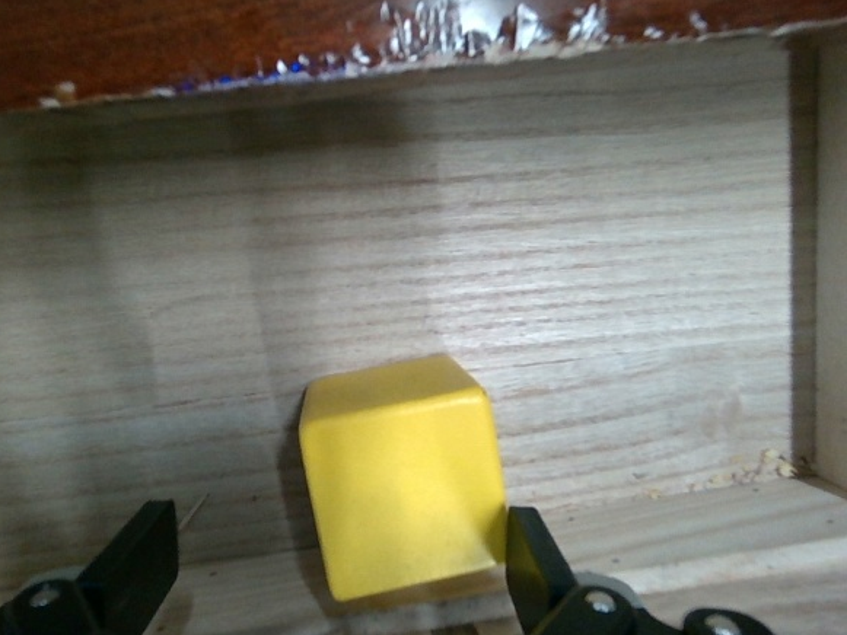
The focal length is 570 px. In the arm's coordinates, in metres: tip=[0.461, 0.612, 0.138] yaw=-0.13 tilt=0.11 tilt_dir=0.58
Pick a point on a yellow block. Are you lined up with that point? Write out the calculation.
Yellow block: at (398, 439)
Spot straight below the gripper: (347, 519)
Gap right in the picture ≈ 0.012 m
Gap up in the picture ≈ 0.029 m
Picture right, in the arm's axes = (cos(yaw), sin(yaw)) = (cos(-0.13), sin(-0.13)) = (0.992, -0.130)
Picture up, in the arm's axes = (-sin(yaw), cos(yaw)) = (0.130, 0.992)
Move = gap right · picture right + gap up · picture up = 0.012 · (0.992, -0.130) + 0.029 · (0.130, 0.992) = (0.016, 0.027) m
New position = tip + move = (0.461, 0.612) + (0.016, 0.027) = (0.477, 0.639) m
Distance to move = √(0.016² + 0.027²) = 0.031 m
Lined up (within 0.02 m)? 0.031 ≥ 0.02, so no
